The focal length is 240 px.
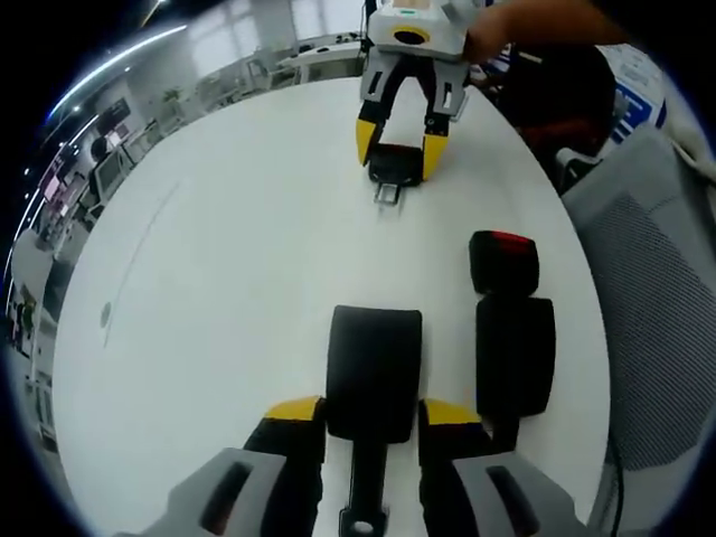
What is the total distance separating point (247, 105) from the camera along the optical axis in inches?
15.69

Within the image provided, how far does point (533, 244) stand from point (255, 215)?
0.781ft

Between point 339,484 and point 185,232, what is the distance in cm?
27.8

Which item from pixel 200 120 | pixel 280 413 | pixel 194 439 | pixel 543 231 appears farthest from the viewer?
pixel 200 120

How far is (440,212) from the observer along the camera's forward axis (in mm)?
192

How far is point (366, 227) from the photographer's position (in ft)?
0.612

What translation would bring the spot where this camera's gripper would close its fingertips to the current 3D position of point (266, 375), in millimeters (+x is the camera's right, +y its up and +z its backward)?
(-69, 0, -20)

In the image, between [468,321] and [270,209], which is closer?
[468,321]

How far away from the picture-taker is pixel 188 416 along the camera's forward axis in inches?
4.56

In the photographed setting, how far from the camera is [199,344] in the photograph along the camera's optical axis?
0.144m

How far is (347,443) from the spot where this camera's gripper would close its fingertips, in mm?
40

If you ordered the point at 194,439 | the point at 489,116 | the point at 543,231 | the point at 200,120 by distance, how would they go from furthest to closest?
the point at 200,120
the point at 489,116
the point at 543,231
the point at 194,439

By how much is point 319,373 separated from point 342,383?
0.034 meters

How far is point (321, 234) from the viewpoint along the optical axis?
0.186m

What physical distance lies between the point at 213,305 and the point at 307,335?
85mm

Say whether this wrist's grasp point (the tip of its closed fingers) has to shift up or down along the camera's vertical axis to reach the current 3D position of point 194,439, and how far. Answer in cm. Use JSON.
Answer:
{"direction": "down", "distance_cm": 5.2}

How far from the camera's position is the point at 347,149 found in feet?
0.800

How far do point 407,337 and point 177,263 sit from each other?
0.229 m

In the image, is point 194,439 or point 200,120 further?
point 200,120

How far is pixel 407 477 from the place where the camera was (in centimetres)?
10.5

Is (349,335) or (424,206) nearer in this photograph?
(349,335)

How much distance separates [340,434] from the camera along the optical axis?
99 millimetres

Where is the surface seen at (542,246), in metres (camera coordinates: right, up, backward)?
(0.160, 0.035, -0.174)

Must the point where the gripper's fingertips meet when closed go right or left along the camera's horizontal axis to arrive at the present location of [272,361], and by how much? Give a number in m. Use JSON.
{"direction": "left", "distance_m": 0.066}

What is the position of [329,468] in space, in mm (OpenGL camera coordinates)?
(-23, -111, -111)

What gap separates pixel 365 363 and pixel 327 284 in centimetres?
7.0

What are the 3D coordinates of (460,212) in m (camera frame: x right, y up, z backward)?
(0.082, 0.064, -0.192)
